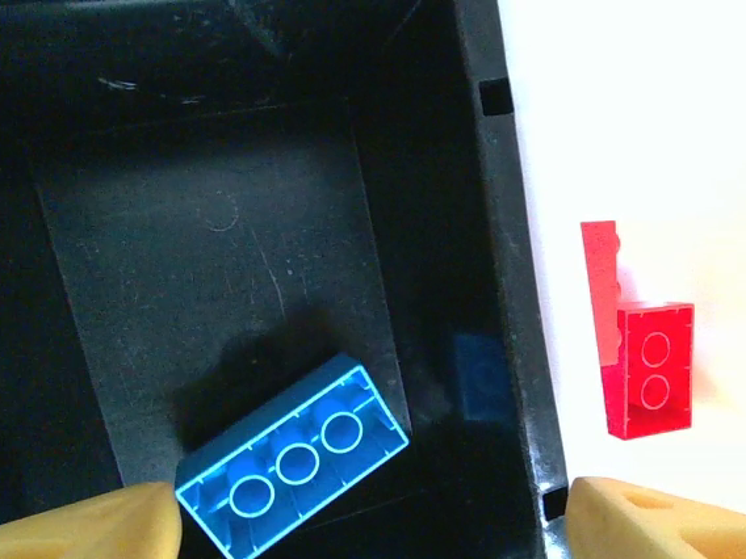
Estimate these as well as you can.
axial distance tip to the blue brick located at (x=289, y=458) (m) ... 0.05
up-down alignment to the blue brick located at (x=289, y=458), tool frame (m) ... 0.03 down
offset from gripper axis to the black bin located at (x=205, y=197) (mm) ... 51 left and 36 up
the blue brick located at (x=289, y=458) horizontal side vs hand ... left
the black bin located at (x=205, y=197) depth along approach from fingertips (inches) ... 3
